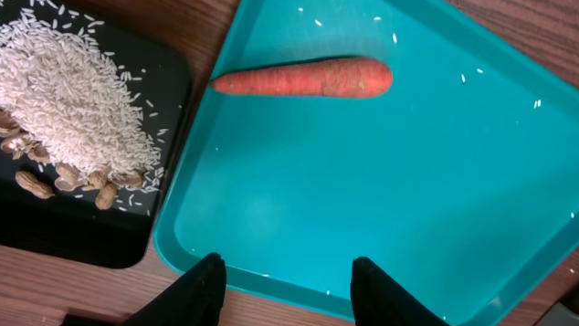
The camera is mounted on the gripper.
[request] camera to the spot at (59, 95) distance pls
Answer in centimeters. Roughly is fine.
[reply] 20
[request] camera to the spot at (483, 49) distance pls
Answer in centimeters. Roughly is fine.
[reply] 23
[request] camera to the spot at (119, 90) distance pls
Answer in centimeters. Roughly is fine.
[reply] 22
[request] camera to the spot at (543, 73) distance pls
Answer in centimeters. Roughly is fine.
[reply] 23
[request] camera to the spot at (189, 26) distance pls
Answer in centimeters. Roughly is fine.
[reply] 21
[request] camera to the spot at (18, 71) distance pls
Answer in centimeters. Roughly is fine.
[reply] 20
